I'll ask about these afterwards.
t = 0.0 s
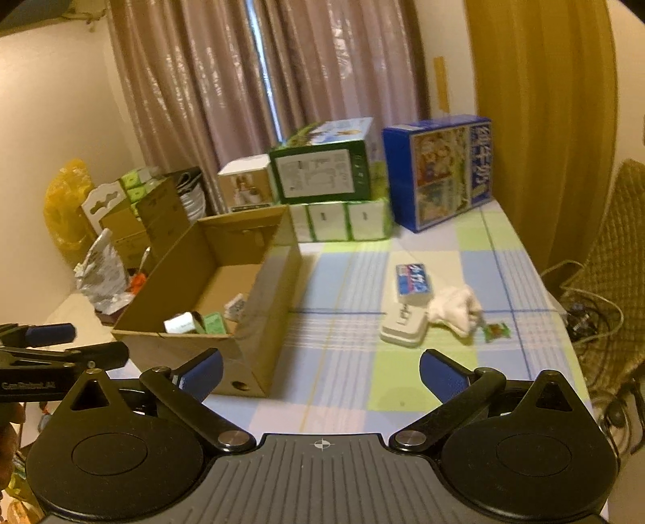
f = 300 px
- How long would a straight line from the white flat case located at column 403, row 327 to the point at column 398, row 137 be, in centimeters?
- They're about 37.0 cm apart.
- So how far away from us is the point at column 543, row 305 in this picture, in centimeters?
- Looks like 40.3 cm.
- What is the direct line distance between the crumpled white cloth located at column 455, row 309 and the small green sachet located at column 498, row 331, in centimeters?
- Somewhere around 8.8 cm.
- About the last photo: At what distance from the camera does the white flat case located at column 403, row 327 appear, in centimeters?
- The camera is 41.3 cm from the white flat case located at column 403, row 327.
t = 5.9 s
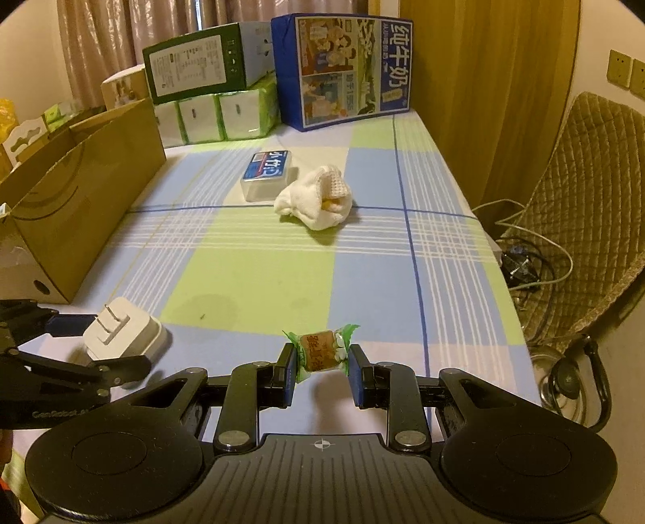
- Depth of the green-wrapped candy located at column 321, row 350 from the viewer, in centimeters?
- Somewhere near 14.0 cm.
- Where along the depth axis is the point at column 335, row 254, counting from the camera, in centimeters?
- Depth: 28.4 cm.
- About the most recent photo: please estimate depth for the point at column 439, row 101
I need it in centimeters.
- 60.1 cm or so.
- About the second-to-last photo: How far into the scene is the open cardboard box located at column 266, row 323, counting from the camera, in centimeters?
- It's 40.8 cm away.
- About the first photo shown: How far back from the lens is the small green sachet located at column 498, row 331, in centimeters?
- That's 39.3 cm.
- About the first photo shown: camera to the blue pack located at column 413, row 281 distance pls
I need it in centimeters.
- Its depth is about 47.5 cm.
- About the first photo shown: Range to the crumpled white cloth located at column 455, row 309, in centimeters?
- Estimated at 38.8 cm.
